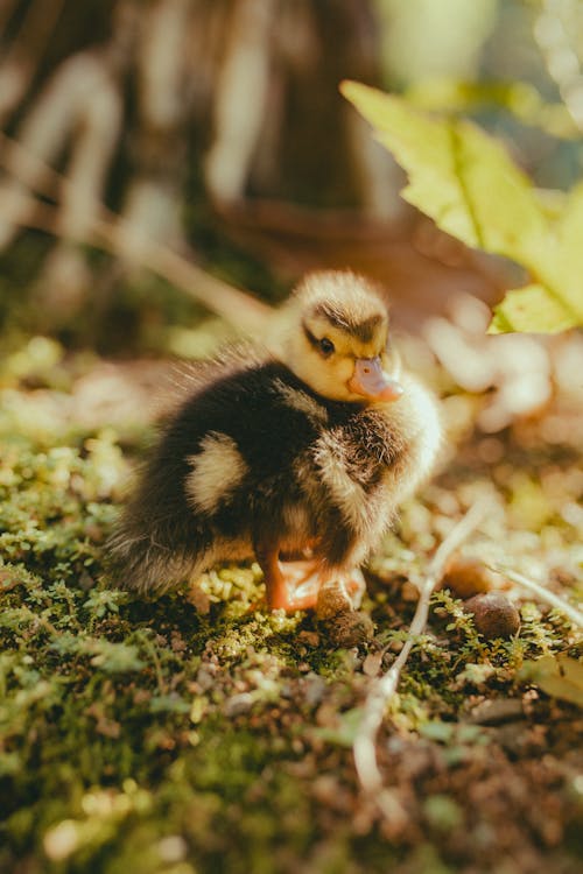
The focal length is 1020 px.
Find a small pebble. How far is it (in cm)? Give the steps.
Pixel: (469, 577)
Edge pixels: (444, 573), (501, 582)
Span in the image = √((501 - 444)² + (582 - 573)²) = 58 px
Real span ≈ 2.0 cm
Distance from the camera = focal length × real span / span in the image = 1020 × 2.0 / 58 = 35.2 cm
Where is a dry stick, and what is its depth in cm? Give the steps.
Pixel: (394, 671)
Edge pixels: (362, 786), (476, 501)
Span in the image = √((476 - 362)² + (786 - 501)²) = 307 px
Real span ≈ 8.6 cm
Distance from the camera = focal length × real span / span in the image = 1020 × 8.6 / 307 = 28.6 cm
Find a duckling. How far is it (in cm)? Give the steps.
Pixel: (285, 453)
Edge pixels: (149, 591), (390, 344)
Span in the image = √((390 - 149)² + (591 - 344)²) = 345 px
Real span ≈ 11.3 cm
Distance from the camera = focal length × real span / span in the image = 1020 × 11.3 / 345 = 33.4 cm
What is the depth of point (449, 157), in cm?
27.1
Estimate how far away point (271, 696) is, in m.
0.29
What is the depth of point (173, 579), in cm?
33.0
